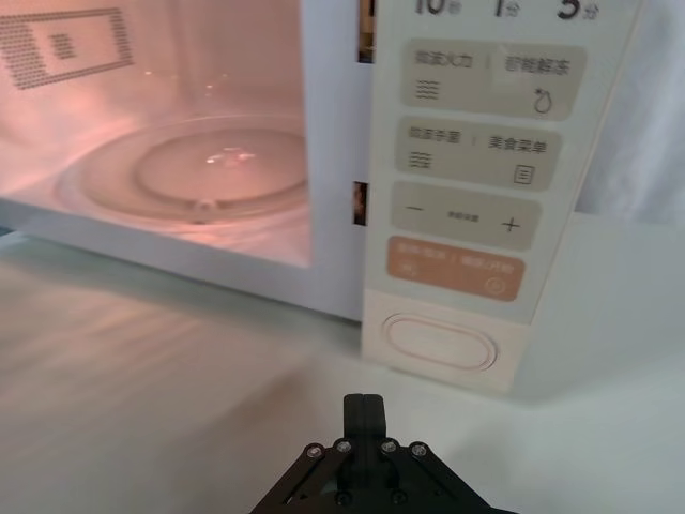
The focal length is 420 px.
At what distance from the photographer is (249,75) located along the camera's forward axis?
20.32 inches

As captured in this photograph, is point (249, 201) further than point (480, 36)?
Yes

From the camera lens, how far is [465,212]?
170 millimetres

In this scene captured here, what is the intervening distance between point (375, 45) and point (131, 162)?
0.316m

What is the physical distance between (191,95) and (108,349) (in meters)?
0.380

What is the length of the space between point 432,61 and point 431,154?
33 mm

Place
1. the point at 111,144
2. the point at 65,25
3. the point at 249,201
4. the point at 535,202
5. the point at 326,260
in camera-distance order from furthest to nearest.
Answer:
the point at 111,144
the point at 65,25
the point at 249,201
the point at 326,260
the point at 535,202

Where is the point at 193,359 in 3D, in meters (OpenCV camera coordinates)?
(-0.091, 0.061, 0.257)

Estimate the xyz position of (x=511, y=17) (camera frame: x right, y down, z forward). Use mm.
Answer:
(53, -75, 129)

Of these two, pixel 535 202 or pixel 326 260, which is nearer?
pixel 535 202

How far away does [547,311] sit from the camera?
296mm

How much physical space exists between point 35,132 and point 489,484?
17.40 inches

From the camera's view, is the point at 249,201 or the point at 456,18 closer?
the point at 456,18

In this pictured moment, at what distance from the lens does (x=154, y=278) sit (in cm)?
32.0

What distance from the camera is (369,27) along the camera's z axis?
14.8 cm

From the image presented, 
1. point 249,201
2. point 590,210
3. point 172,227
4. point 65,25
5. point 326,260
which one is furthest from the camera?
point 590,210

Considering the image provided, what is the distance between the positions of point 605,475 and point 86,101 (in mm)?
505

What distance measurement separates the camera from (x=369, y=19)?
0.146m

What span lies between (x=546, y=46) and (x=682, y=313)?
0.863 ft

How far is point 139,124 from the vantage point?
1.553 ft

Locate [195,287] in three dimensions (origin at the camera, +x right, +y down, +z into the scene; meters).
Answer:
(-0.108, 0.021, 0.312)

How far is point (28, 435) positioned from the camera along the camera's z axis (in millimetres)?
215

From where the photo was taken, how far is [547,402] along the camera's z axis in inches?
9.21
